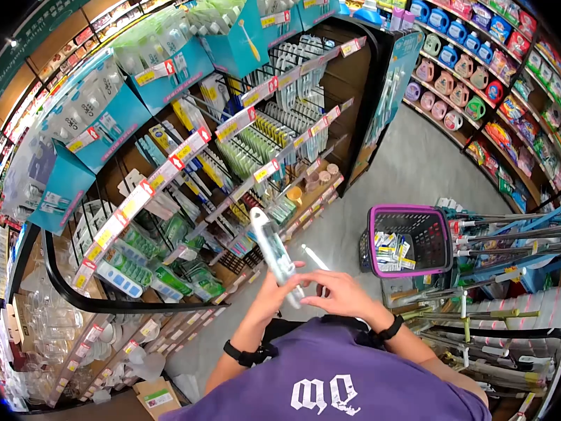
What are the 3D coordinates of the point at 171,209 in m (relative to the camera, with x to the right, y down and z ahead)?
(-0.339, -0.005, 0.612)

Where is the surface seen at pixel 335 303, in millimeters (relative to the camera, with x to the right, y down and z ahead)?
(104, 176, 376)

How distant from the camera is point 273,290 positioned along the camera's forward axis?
396mm

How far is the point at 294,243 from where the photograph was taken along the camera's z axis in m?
1.584

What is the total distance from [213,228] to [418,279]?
1.636m

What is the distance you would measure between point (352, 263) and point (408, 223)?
1.755 ft

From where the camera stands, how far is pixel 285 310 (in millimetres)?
1508

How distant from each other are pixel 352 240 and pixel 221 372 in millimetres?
1478

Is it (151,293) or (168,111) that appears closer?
(168,111)

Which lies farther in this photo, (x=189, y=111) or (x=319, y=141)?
(x=319, y=141)

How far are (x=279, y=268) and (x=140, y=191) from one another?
12.75 inches

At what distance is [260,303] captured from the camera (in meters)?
0.389

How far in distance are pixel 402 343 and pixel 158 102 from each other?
0.788m

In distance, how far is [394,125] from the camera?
6.944 ft

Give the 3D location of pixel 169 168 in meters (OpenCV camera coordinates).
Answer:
(-0.227, -0.087, 0.397)

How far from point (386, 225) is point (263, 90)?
141.8 cm

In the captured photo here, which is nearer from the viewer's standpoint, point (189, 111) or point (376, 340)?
point (376, 340)

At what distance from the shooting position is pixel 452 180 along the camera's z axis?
1871mm

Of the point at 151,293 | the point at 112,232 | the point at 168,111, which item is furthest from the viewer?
the point at 151,293

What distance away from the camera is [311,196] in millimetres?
1364

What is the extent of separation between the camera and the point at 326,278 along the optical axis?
39.7 centimetres

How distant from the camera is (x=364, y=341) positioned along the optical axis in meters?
0.372

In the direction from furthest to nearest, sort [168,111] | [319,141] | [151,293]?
[319,141]
[151,293]
[168,111]
